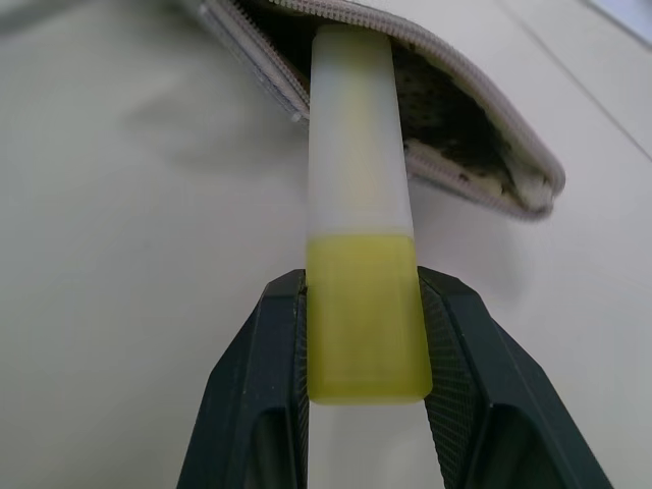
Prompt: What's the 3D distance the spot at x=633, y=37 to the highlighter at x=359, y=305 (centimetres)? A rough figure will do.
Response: 34 cm

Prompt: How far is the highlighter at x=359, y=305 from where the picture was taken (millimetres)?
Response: 83 mm

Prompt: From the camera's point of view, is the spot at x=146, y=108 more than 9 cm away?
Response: Yes

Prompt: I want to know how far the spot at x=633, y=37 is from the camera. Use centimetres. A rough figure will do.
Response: 29 cm

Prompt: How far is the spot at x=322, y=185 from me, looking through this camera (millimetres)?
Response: 96 mm

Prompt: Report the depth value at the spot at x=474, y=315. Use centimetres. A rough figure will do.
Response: 7 cm

